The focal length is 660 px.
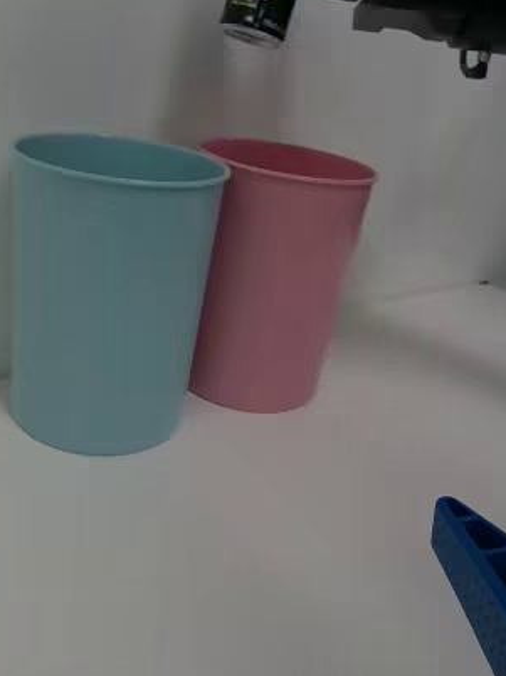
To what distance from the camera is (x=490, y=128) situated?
3.014 feet

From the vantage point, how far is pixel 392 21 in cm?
41.4

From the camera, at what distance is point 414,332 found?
824 millimetres

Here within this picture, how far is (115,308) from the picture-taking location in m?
0.435

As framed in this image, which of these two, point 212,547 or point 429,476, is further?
point 429,476

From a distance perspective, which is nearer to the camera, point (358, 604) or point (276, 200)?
point (358, 604)

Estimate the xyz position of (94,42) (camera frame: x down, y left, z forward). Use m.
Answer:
(-0.235, 0.126, 0.515)

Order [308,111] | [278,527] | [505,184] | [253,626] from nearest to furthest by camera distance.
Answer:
[253,626] → [278,527] → [308,111] → [505,184]

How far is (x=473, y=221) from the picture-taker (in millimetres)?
977

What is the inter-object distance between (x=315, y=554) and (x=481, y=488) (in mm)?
169

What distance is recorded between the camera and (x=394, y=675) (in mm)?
352

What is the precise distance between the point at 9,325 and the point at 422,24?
36.9 cm

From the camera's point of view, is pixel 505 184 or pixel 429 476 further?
pixel 505 184

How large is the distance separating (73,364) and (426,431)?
1.054 ft

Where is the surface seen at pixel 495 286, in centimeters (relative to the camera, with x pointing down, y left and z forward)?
(-8.0, -37.3, 105.8)

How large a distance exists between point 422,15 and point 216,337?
0.284 m

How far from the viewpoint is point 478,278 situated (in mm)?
1048

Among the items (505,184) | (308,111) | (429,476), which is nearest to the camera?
(429,476)

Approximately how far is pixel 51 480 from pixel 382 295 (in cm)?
57.9

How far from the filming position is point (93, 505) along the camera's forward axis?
17.02 inches

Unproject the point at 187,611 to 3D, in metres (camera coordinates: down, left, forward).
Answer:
(0.152, 0.037, 0.365)

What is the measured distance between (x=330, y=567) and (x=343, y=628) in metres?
0.048

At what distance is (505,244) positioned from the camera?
41.82 inches
